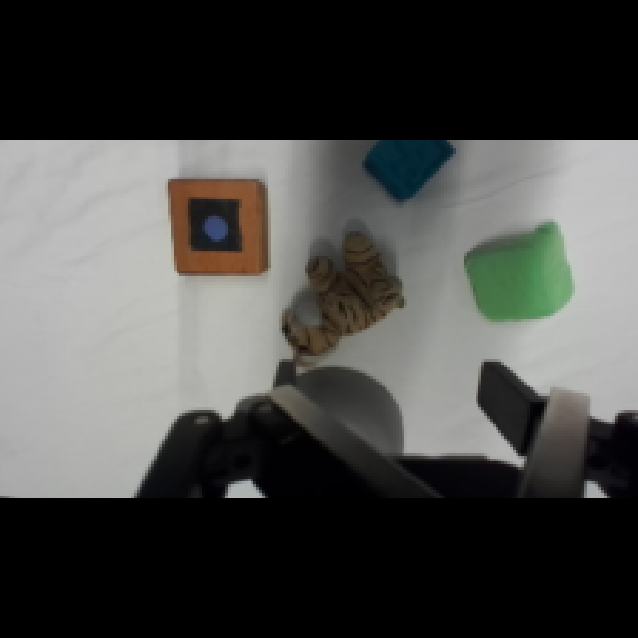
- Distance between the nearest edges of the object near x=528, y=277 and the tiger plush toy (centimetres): 7.1 centimetres
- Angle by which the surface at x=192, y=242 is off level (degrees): 3°
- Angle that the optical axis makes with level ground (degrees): 76°
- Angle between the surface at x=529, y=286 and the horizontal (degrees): 26°
